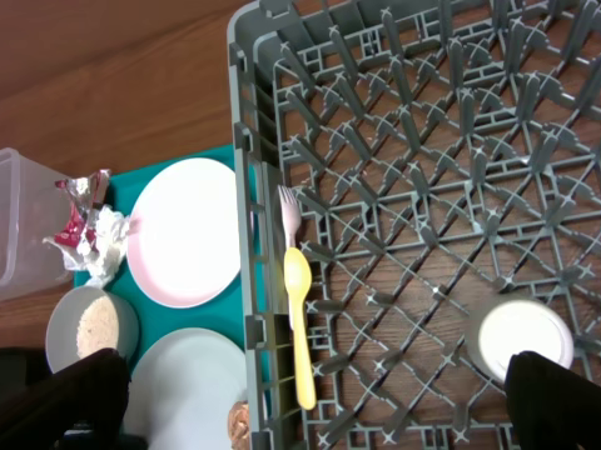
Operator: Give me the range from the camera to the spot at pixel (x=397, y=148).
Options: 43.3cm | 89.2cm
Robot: 43.3cm
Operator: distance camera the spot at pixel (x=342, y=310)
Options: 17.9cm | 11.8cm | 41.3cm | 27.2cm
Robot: 41.3cm
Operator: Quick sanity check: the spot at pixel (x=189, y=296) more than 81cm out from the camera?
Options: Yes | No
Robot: No
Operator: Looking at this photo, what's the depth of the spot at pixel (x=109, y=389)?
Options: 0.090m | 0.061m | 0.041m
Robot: 0.090m
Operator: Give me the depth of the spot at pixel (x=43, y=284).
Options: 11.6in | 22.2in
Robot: 22.2in
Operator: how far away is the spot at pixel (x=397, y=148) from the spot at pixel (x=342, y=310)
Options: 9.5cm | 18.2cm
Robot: 18.2cm
